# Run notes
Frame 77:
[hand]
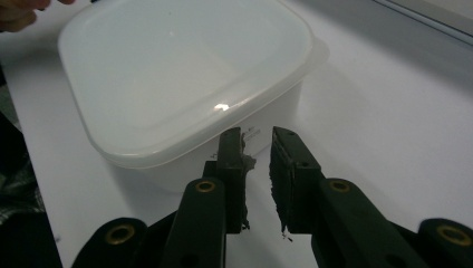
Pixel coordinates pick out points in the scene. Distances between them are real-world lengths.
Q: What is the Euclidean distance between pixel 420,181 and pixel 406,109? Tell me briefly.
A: Straight-line distance, pixel 420,181 to pixel 406,109: 5.0cm.
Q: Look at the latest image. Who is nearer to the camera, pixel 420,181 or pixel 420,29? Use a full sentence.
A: Between pixel 420,181 and pixel 420,29, the one that comes first in depth is pixel 420,181.
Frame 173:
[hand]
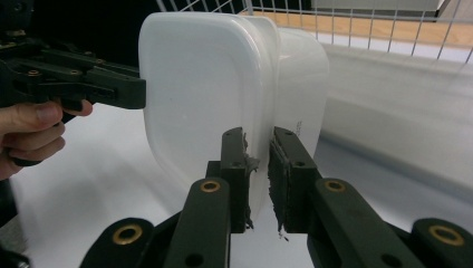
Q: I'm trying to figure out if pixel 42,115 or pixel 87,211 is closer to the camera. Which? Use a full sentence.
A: Pixel 42,115 and pixel 87,211 differ in depth, and the closer of them is pixel 42,115.
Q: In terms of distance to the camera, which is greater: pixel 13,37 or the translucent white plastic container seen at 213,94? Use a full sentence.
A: Checking pixel 13,37 against the translucent white plastic container seen at 213,94, the farther from the camera turns out to be pixel 13,37.
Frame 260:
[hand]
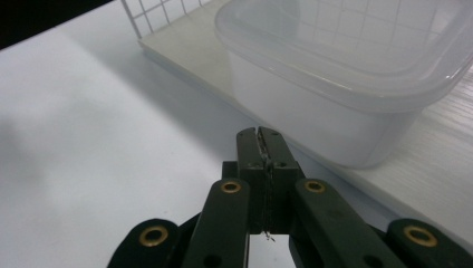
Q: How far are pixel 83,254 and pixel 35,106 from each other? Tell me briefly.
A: From pixel 83,254 to pixel 35,106 it is 17.6cm.
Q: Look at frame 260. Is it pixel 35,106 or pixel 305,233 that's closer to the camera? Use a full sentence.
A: Of the two, pixel 35,106 and pixel 305,233, the one nearest the camera is pixel 305,233.
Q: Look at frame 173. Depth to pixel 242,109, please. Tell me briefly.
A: The range from the camera to pixel 242,109 is 12.4cm.
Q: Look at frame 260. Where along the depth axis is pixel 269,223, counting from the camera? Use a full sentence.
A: From the look of it, pixel 269,223 is 8.1cm from the camera.
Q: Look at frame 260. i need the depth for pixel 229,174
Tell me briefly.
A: The z-distance from the camera to pixel 229,174 is 8.7cm.
